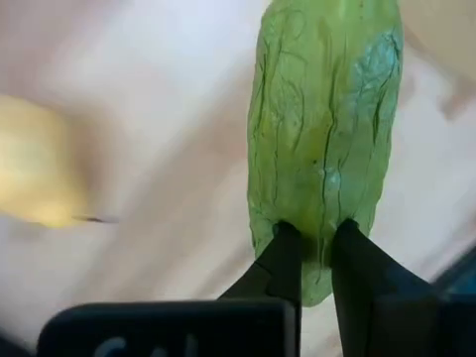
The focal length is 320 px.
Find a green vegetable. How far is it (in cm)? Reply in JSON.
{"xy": [327, 79], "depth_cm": 8.4}
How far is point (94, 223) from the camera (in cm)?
25.3
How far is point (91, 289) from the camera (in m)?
0.27
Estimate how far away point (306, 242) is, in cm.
10.1
